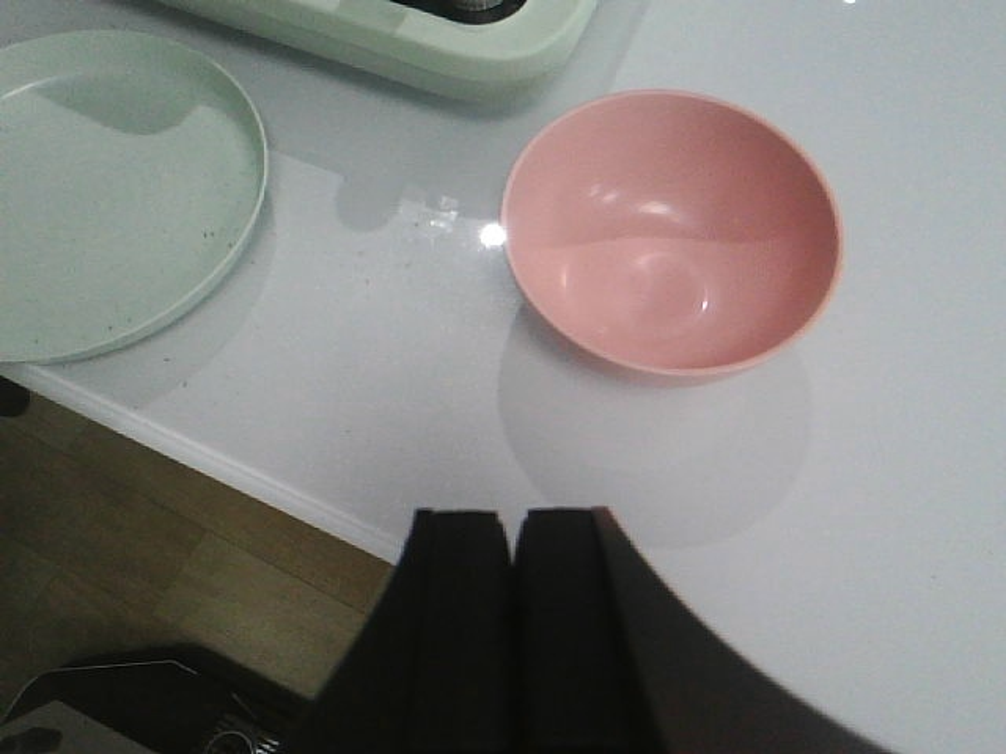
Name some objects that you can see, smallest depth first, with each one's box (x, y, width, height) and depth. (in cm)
- light green appliance: [160, 0, 437, 101]; 34.4 cm
- pink bowl: [501, 91, 340, 286]; 36.0 cm
- light green plate: [0, 30, 267, 331]; 37.9 cm

